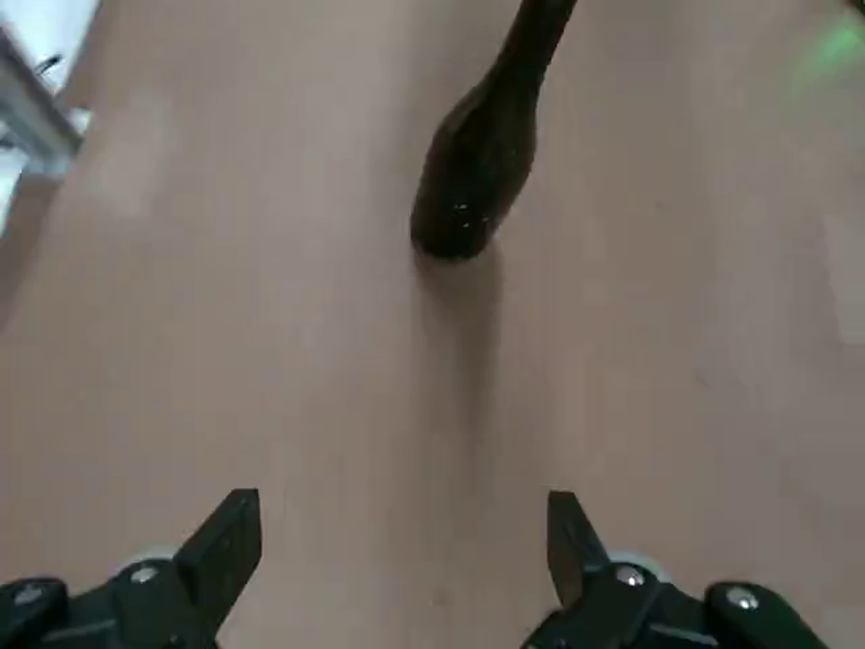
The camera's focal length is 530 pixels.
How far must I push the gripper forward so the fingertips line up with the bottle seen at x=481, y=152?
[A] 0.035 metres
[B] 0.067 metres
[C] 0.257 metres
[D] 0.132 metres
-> C
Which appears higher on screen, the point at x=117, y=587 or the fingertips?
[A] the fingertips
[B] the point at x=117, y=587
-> A
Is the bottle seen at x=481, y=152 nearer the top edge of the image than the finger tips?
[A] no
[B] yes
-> B
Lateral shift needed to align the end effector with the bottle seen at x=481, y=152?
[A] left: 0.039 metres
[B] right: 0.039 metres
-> B
